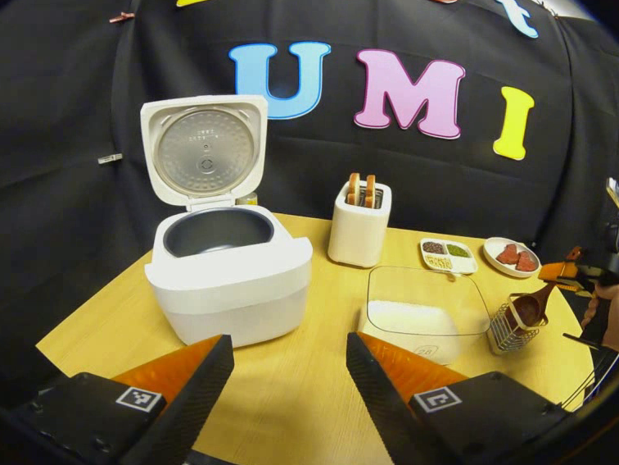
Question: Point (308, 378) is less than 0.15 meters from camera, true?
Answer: no

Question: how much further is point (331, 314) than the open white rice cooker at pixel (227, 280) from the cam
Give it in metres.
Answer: about 0.188 meters

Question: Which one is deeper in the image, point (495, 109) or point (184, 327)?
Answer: point (495, 109)

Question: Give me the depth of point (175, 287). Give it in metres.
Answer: about 0.260 meters

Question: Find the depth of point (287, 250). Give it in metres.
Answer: about 0.332 meters

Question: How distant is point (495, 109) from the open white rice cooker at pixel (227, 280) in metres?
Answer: about 0.937 meters

